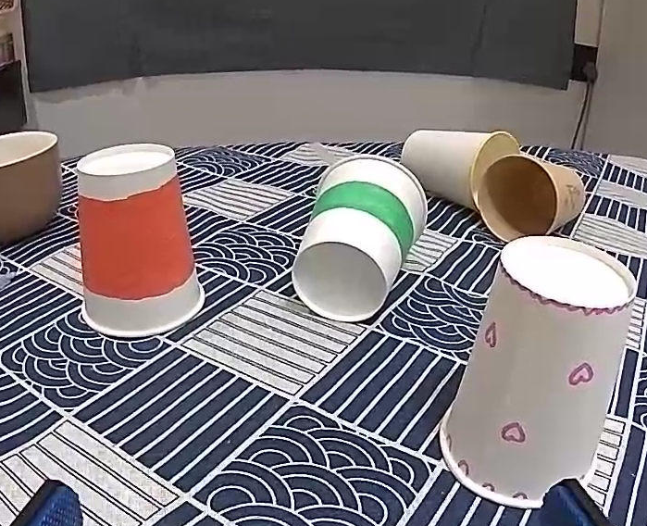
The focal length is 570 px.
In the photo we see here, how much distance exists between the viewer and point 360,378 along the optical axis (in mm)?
276

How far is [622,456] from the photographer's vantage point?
0.229 meters

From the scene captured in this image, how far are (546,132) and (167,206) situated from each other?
3.799ft

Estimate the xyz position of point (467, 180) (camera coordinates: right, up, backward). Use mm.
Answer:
(114, 67, -443)

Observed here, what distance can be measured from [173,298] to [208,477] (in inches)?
4.55

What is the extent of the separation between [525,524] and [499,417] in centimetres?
4.7

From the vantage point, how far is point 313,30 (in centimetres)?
105.2

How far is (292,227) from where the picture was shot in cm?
43.3

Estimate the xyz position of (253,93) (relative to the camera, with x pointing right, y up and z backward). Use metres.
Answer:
(-0.137, 0.337, -1.096)

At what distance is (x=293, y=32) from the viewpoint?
1.050 meters

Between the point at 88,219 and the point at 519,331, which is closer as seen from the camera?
the point at 519,331

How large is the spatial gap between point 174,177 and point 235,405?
0.402 feet

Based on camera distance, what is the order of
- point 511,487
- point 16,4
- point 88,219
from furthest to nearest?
point 16,4, point 88,219, point 511,487

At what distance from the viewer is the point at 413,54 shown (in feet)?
3.617

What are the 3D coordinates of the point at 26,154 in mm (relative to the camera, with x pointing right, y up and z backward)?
(-239, 94, -415)

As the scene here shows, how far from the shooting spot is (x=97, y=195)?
0.269m

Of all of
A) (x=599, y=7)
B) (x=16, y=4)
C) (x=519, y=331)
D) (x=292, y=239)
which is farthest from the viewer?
(x=599, y=7)

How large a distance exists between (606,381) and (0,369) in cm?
28.5

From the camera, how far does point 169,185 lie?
28.6cm

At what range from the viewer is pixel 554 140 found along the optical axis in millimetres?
1250

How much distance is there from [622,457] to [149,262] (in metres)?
0.253

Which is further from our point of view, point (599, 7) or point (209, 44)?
point (599, 7)

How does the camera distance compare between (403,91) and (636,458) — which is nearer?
(636,458)
